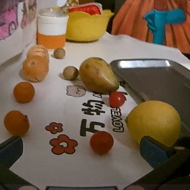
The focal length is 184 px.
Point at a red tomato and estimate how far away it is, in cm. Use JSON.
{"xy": [101, 142], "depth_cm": 18.3}
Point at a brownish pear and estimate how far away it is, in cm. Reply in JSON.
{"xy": [98, 76], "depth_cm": 28.4}
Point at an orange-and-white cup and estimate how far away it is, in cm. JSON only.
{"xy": [52, 31], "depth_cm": 45.2}
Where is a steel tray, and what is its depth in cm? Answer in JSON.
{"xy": [173, 89], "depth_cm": 34.3}
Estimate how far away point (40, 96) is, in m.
0.281
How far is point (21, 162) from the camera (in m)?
0.168
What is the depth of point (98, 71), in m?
0.284
